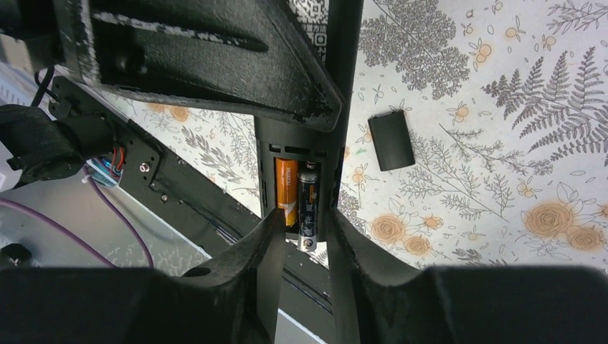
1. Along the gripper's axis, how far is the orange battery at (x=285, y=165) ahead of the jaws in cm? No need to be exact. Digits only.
1
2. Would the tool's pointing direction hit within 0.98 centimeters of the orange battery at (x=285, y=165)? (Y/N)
N
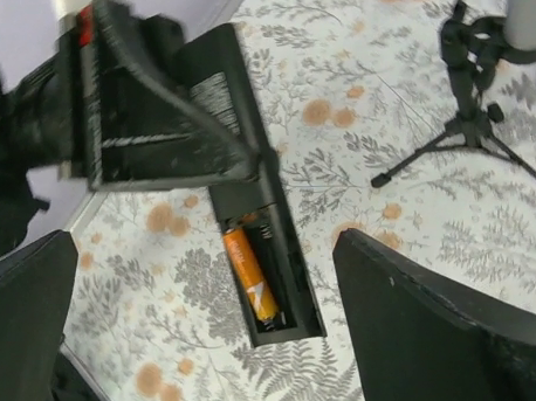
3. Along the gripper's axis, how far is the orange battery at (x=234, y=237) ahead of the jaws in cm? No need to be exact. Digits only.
5
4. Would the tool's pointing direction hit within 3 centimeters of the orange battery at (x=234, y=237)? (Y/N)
N
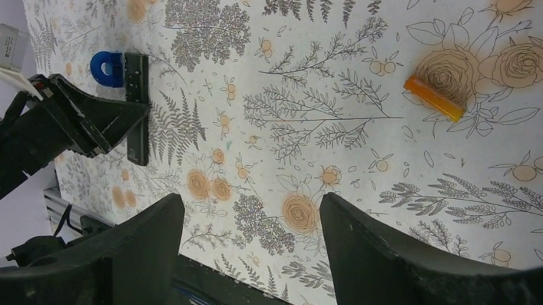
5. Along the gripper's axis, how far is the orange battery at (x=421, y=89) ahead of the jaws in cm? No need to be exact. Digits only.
10
